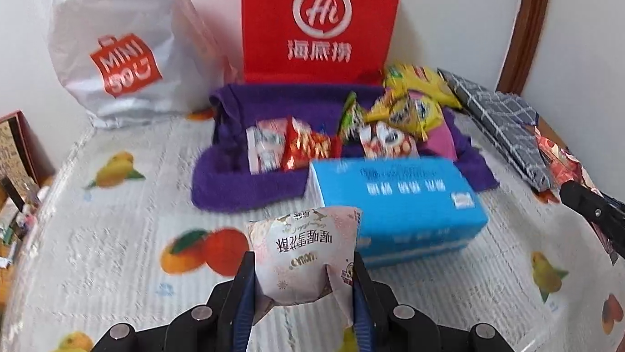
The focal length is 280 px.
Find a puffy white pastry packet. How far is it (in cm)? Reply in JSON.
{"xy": [304, 259], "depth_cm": 10.2}
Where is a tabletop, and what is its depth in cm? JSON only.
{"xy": [93, 250], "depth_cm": 21.6}
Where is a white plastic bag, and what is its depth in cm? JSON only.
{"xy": [120, 41], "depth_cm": 26.4}
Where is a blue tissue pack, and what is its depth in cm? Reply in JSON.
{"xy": [402, 214], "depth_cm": 20.6}
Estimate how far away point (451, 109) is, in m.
0.483
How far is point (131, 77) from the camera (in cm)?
31.0
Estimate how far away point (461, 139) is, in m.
0.337
